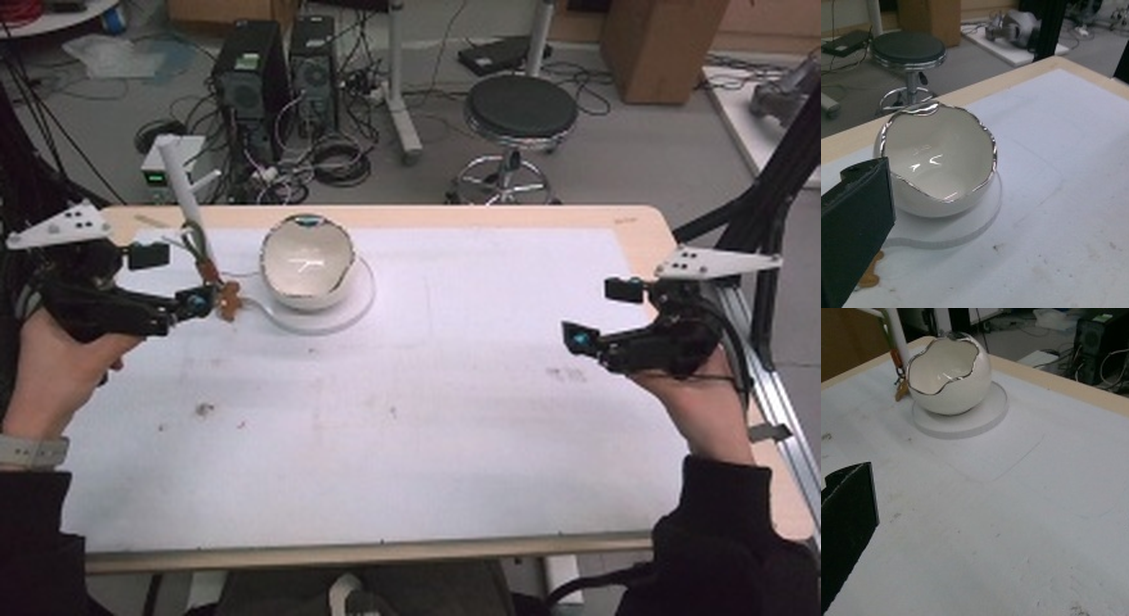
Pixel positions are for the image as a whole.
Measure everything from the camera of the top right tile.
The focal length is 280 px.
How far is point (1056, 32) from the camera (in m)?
1.488
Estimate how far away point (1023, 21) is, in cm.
231.5
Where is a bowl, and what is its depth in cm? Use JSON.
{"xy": [938, 159], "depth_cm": 35.6}
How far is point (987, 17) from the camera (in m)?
2.984
